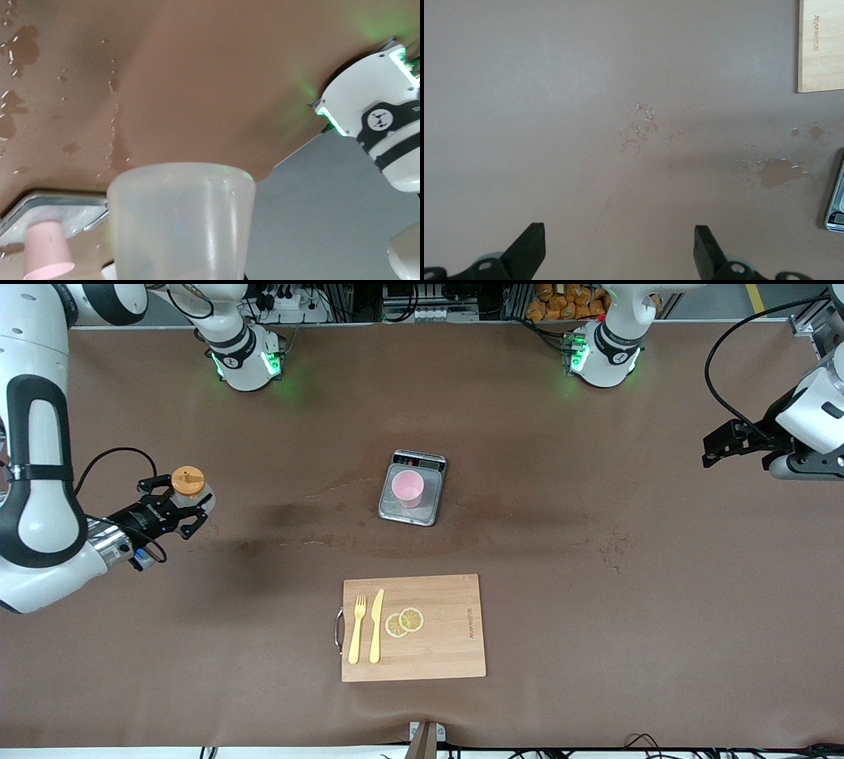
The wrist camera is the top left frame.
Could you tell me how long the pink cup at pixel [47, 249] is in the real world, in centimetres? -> about 9.9 cm
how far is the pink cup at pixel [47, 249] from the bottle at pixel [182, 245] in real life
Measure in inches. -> about 18.0 in
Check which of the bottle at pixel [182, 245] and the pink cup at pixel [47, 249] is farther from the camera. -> the pink cup
